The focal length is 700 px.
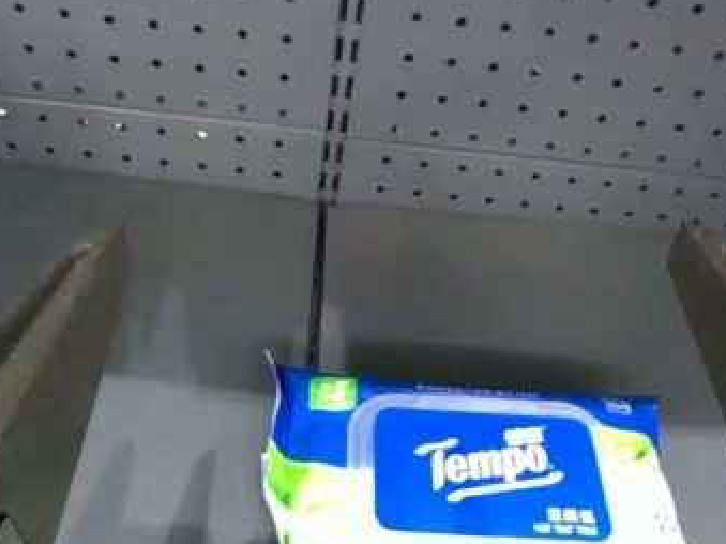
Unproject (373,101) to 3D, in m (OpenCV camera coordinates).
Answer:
(0.007, -0.103, 0.430)

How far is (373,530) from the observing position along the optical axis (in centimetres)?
27.7

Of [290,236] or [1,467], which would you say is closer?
[1,467]

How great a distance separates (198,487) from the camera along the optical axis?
0.328 metres

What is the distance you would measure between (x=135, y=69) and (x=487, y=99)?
211 mm

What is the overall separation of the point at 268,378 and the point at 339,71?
0.600 ft

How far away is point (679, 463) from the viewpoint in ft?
1.242

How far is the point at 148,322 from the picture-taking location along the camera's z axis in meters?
0.389

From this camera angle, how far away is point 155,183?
469mm

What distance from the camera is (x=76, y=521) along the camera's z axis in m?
0.309

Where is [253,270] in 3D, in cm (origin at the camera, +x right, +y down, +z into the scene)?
(-6.6, -0.1, 42.7)

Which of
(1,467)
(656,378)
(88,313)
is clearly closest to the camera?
(1,467)

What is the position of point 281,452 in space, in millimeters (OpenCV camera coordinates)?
(-36, 80, 312)

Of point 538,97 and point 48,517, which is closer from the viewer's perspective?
point 48,517

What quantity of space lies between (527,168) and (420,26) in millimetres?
124

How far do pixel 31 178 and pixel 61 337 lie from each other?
40.6 centimetres

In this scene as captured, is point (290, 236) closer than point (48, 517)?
No

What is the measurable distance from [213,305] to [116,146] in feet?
0.446

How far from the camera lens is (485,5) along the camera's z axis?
38.7cm

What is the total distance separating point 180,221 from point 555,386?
0.815 feet

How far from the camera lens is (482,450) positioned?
11.95 inches

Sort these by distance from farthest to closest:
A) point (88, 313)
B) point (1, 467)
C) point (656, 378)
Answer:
point (656, 378)
point (88, 313)
point (1, 467)

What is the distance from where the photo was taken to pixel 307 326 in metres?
0.405
